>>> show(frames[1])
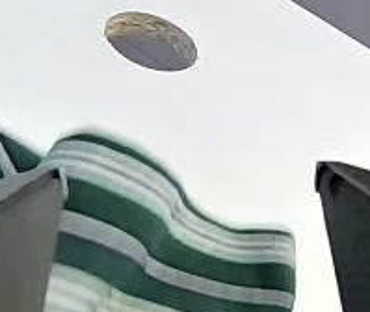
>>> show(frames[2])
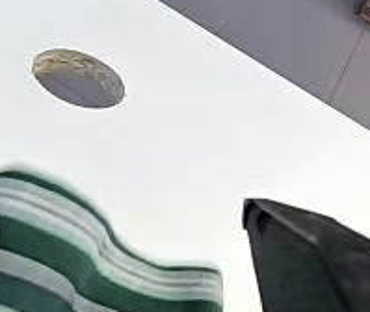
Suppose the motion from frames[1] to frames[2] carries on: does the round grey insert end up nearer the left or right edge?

left

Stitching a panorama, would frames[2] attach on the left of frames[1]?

no

